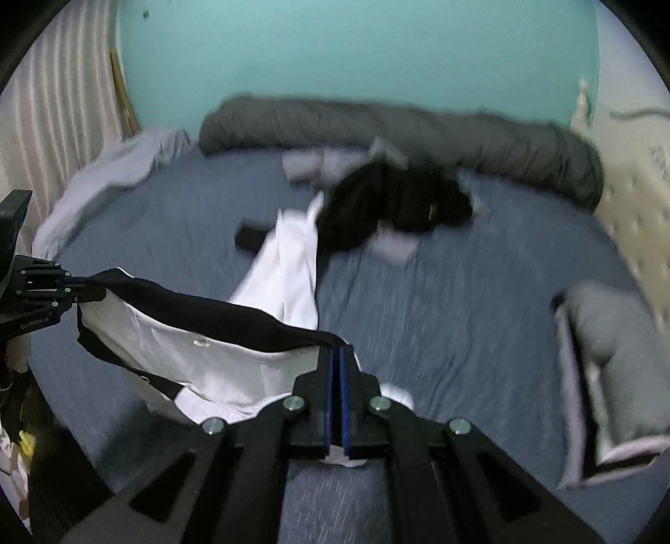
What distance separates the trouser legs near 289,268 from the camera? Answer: 0.414m
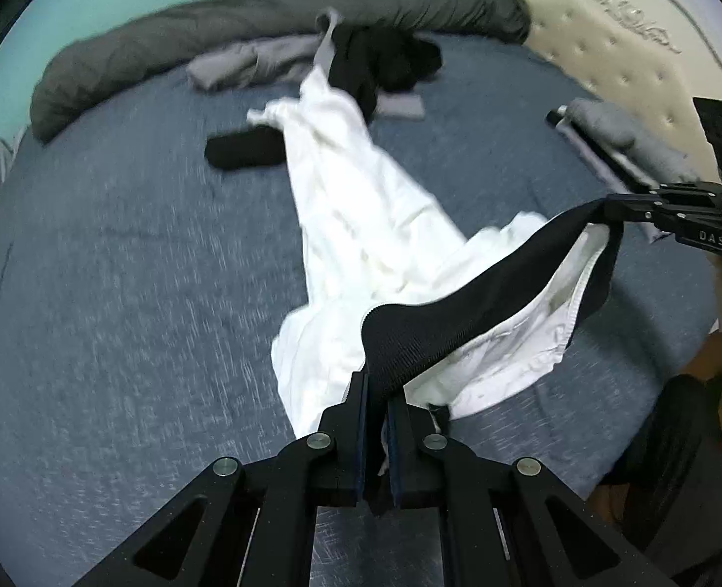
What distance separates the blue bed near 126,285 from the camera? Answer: 0.277m
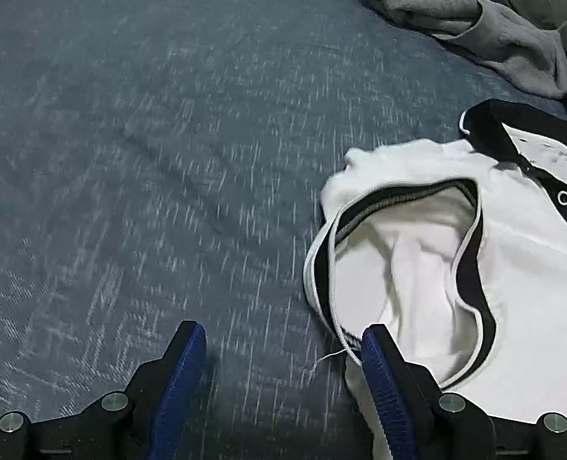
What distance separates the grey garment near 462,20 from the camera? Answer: 0.374m
